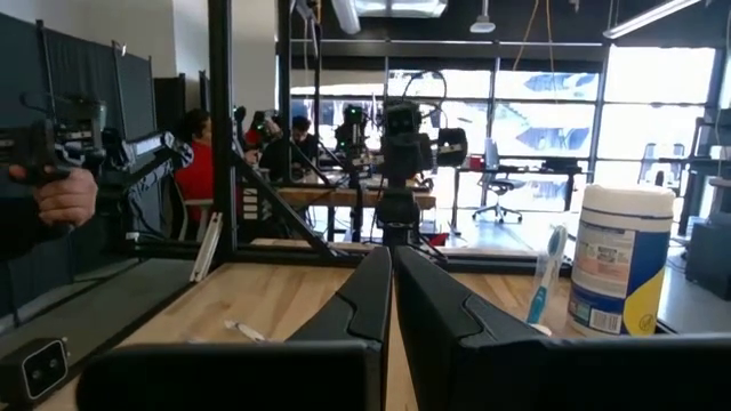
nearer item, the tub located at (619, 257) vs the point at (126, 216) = the tub located at (619, 257)
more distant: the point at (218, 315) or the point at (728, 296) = the point at (728, 296)
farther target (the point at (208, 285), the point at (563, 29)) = the point at (563, 29)
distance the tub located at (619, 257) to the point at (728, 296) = 10.4 ft
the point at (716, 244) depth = 9.0 ft
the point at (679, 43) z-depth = 12.9 ft
